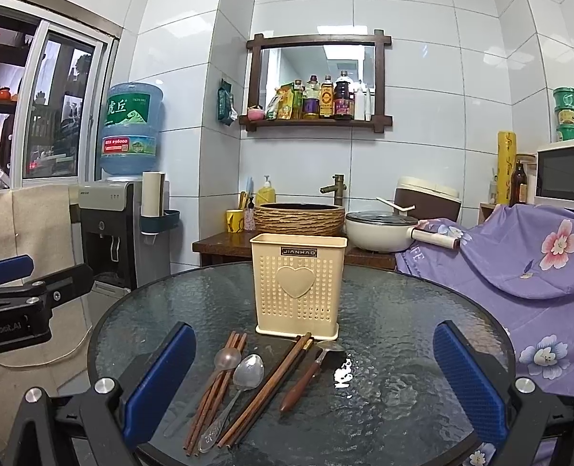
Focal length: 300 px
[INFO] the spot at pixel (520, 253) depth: 75 cm.
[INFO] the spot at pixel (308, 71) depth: 140 cm.
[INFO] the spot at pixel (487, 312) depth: 50 cm.
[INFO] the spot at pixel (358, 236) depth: 105 cm.
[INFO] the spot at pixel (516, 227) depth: 85 cm.
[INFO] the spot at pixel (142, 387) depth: 7 cm.
